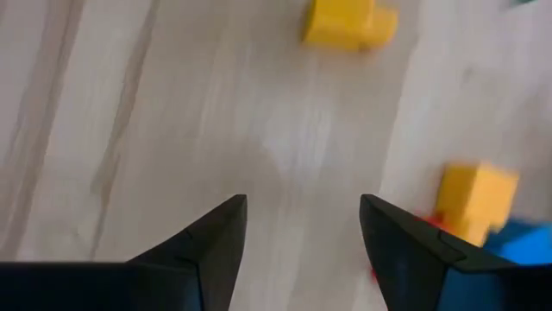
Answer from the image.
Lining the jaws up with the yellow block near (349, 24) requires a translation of 36 mm right and 73 mm up.
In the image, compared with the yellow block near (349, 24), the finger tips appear lower.
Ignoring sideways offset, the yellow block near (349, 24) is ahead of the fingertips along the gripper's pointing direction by 104 mm.
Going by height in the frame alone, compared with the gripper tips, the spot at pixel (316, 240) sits lower.
